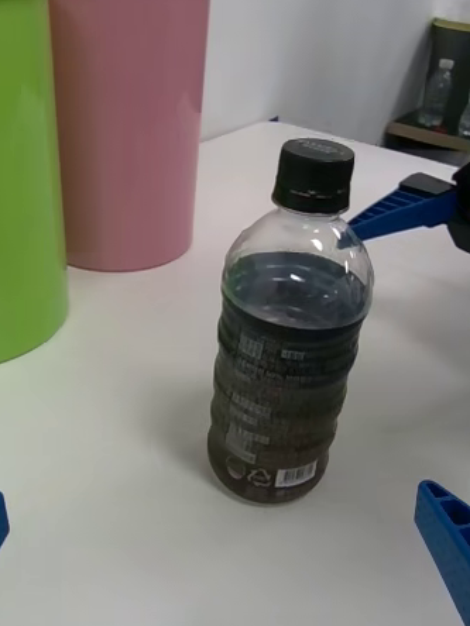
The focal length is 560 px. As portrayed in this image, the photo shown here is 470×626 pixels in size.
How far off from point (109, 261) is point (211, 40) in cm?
43.3

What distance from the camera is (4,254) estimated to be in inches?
13.33

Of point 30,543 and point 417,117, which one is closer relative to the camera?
point 30,543

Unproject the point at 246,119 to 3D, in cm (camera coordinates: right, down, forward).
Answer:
(1.7, -30.7, 89.8)

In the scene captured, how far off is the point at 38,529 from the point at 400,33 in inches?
52.81

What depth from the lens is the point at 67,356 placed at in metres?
0.38

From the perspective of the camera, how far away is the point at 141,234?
475 millimetres

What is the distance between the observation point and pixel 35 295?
0.37 meters

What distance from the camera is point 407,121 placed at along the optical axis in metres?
1.50

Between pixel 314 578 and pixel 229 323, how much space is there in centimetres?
12.7

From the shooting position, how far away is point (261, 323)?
0.23 m

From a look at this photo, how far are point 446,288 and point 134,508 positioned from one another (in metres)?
0.36

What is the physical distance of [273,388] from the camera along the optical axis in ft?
0.81

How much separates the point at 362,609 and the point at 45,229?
0.944 ft

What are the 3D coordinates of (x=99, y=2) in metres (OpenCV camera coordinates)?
(-0.089, -0.203, 0.370)

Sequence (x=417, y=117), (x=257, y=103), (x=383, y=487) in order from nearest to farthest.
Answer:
(x=383, y=487) → (x=257, y=103) → (x=417, y=117)

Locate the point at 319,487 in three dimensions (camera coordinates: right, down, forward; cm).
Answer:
(4.7, 9.7, 30.5)

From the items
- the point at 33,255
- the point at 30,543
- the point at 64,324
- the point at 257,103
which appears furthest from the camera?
the point at 257,103

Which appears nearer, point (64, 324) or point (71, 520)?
point (71, 520)

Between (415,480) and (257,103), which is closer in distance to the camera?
(415,480)

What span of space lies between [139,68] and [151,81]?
13 mm

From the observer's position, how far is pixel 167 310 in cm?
44.4

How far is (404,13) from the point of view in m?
1.27
